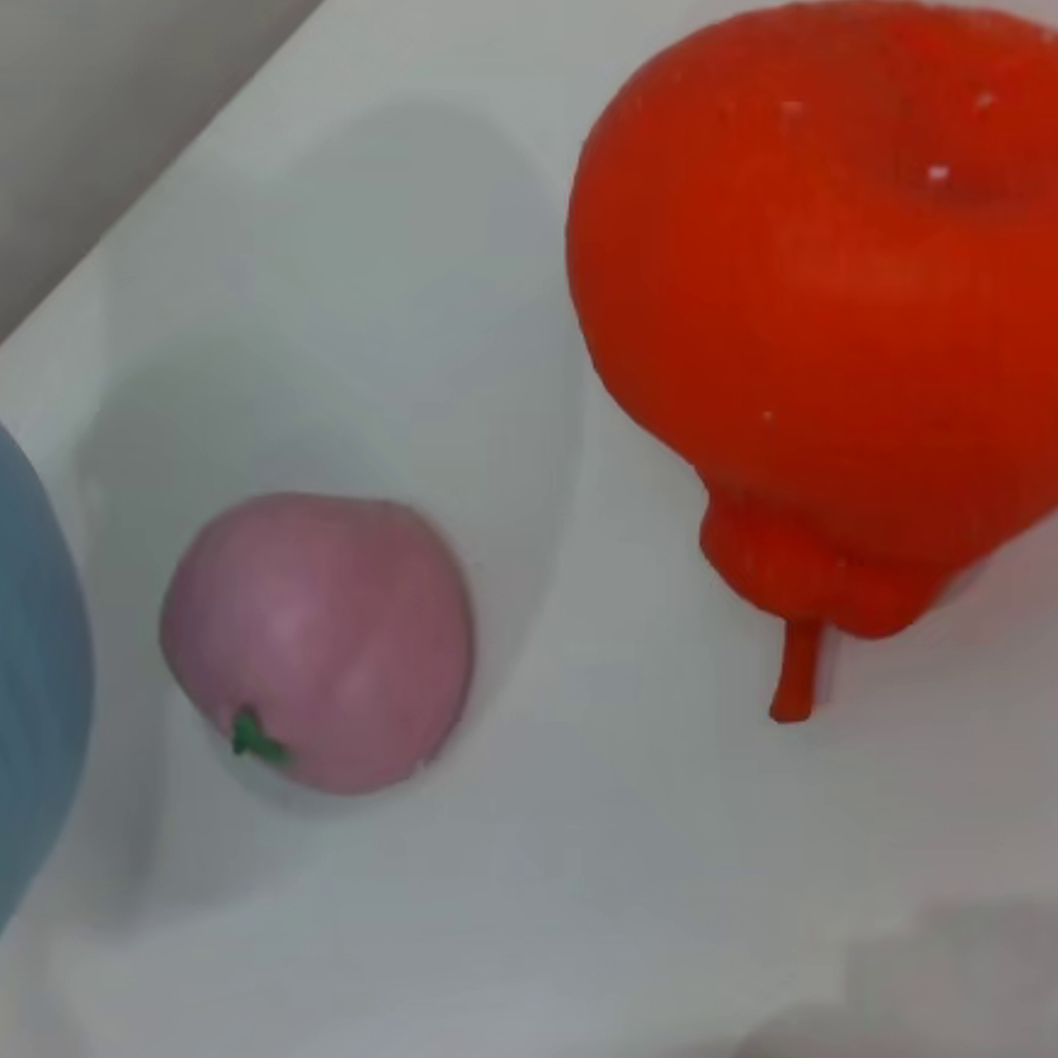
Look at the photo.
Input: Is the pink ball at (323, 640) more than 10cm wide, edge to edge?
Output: no
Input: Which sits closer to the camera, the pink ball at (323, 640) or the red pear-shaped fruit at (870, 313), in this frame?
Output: the red pear-shaped fruit
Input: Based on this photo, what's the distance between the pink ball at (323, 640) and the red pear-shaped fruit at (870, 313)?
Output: around 13.2cm
